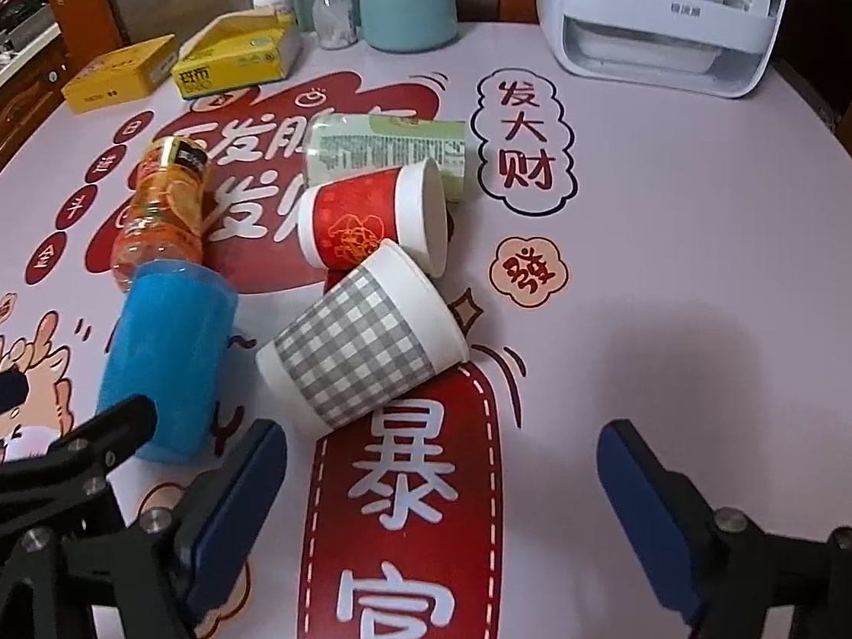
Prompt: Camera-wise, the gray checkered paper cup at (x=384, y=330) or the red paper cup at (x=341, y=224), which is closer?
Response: The gray checkered paper cup

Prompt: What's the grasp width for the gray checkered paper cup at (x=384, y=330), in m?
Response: 0.058 m

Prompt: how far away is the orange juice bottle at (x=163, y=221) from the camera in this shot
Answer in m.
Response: 0.253 m

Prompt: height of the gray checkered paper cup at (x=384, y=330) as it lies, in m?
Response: 0.069 m

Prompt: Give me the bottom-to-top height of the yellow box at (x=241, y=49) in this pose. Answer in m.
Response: 0.069 m

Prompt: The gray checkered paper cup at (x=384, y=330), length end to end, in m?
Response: 0.085 m

